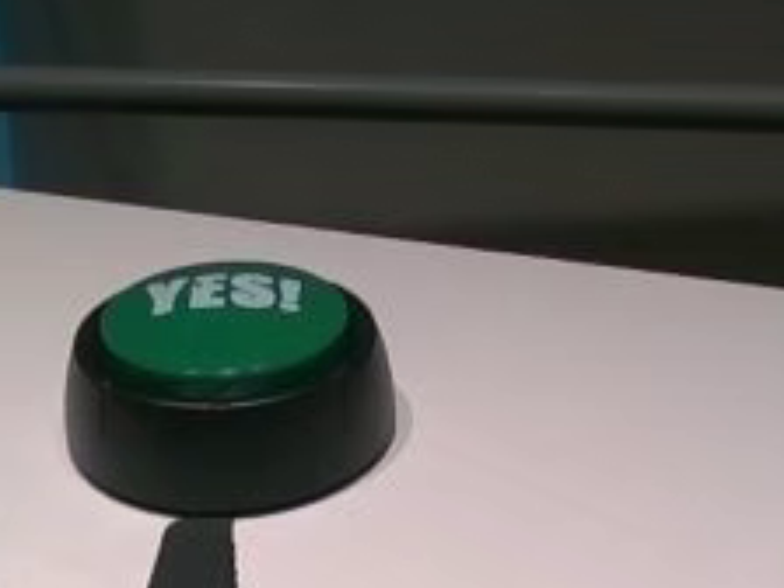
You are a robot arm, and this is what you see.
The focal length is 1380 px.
depth reading for the low black round button seen at column 229, row 379:
13 in.
the low black round button seen at column 229, row 379 width across:
3 in.
